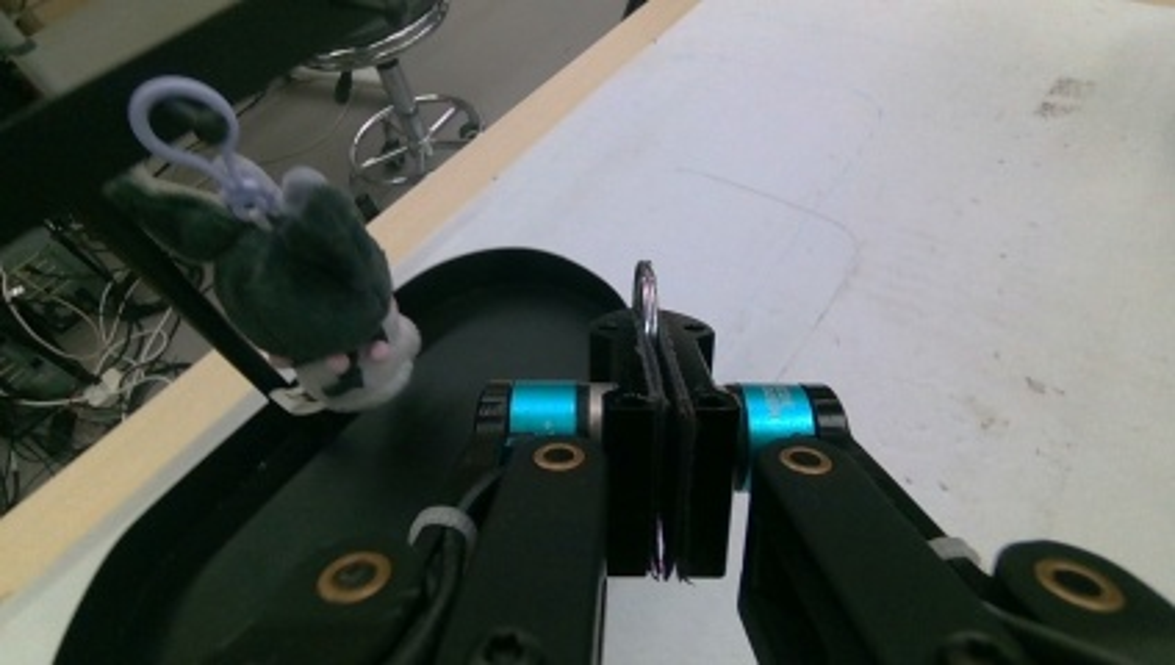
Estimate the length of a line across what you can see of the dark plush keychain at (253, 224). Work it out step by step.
Actual size ≈ 14.4 cm
Edges: (134, 94), (402, 386)
Size in the image = √((402 − 134)² + (386 − 94)²) = 396 px
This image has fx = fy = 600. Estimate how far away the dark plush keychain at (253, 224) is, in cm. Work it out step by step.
Distance = focal length × actual size / size in the image = 600 × 14.4 / 396 = 21.8 cm
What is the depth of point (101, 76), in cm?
16.8
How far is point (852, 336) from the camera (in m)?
0.313
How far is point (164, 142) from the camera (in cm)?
18.4
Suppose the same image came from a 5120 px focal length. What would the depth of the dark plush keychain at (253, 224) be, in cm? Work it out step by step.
Distance = focal length × actual size / size in the image = 5120 × 14.4 / 396 = 186.2 cm
